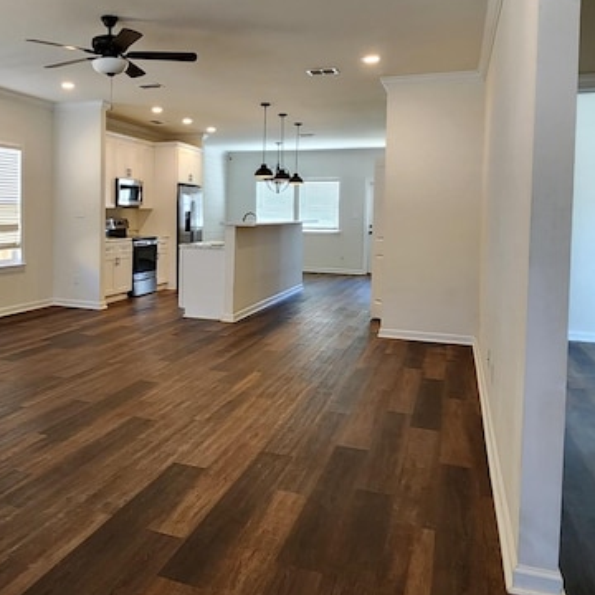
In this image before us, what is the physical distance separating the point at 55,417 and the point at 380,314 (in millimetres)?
4050

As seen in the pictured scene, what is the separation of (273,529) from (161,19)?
345cm

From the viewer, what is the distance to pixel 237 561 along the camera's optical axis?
2.28 meters

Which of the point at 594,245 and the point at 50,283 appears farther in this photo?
the point at 50,283

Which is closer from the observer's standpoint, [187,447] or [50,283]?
[187,447]

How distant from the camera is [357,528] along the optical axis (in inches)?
102

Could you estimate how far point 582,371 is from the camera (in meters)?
5.28

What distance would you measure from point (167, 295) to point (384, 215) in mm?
3712

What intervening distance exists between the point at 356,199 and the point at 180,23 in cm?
823

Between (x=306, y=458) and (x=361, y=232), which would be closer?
(x=306, y=458)

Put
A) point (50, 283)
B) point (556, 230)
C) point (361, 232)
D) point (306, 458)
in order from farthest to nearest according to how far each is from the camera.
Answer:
1. point (361, 232)
2. point (50, 283)
3. point (306, 458)
4. point (556, 230)

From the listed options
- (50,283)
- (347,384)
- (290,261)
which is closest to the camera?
(347,384)

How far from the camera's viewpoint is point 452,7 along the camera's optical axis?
394cm

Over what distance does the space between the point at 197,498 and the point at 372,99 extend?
5688 millimetres

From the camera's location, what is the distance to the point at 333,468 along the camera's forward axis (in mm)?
3137

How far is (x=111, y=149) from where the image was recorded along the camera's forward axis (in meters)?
7.59

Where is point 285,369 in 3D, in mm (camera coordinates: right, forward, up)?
(-133, 4908, -578)

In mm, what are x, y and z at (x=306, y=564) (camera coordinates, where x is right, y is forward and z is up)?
(14, 2307, -991)

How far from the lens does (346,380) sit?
4.69 m

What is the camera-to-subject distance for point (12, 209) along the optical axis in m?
6.51

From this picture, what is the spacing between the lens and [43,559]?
217 cm

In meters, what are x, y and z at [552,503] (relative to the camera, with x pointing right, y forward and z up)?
(0.84, 2.20, -0.68)

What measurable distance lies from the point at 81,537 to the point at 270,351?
3267mm
